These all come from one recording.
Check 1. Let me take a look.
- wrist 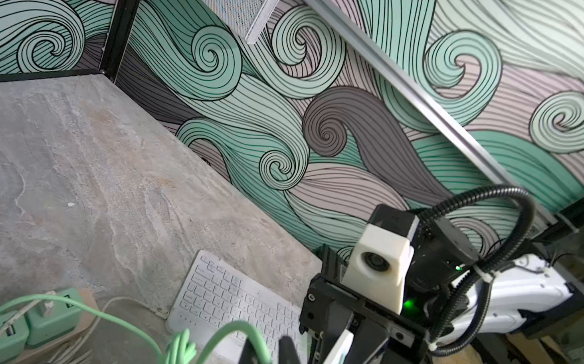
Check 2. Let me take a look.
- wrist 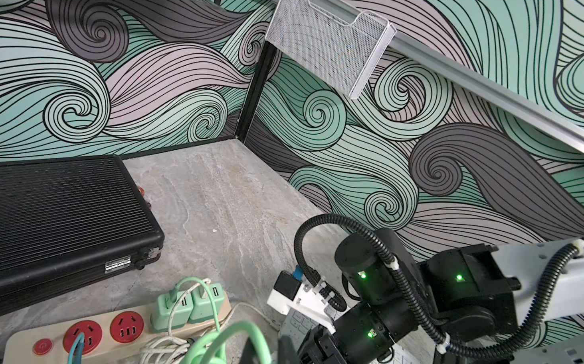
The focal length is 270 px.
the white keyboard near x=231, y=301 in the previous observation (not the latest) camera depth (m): 0.441
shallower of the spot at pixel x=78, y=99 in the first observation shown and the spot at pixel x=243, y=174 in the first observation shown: spot at pixel x=78, y=99 in the first observation shown
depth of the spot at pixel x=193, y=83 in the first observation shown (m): 0.674
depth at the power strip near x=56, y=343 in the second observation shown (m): 0.264
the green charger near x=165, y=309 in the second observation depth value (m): 0.294
